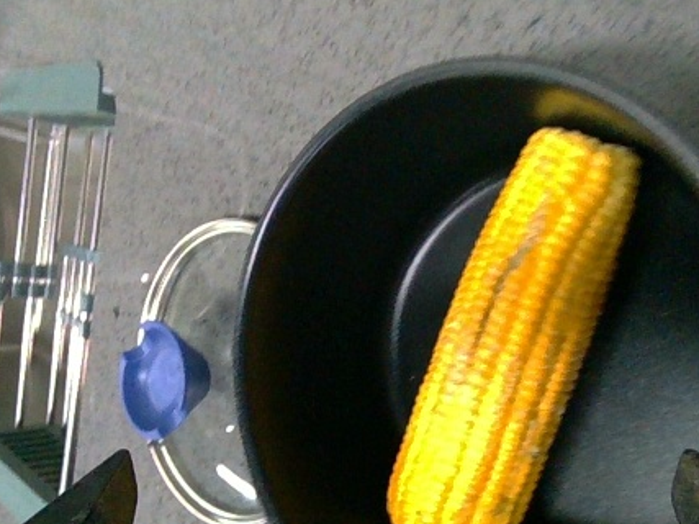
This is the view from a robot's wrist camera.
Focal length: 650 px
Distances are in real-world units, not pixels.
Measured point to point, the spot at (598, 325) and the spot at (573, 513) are 6.7 cm apart.
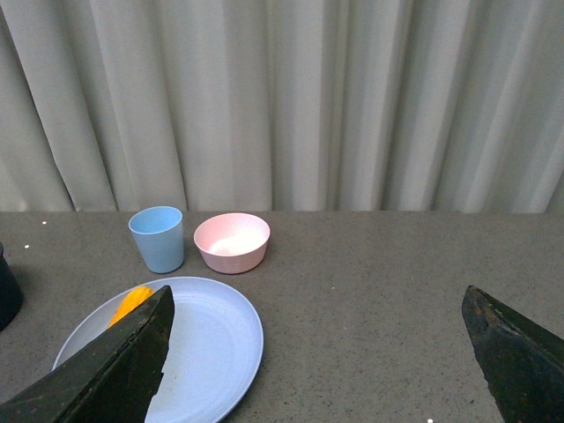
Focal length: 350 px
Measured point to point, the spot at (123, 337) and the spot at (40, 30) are 63.8 cm apart.
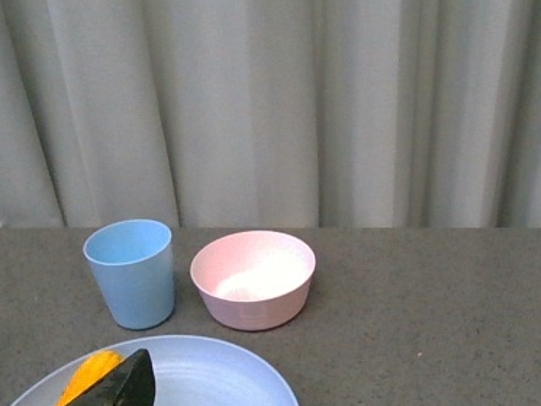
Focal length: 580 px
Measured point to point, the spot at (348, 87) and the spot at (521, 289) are 28.5 cm apart.
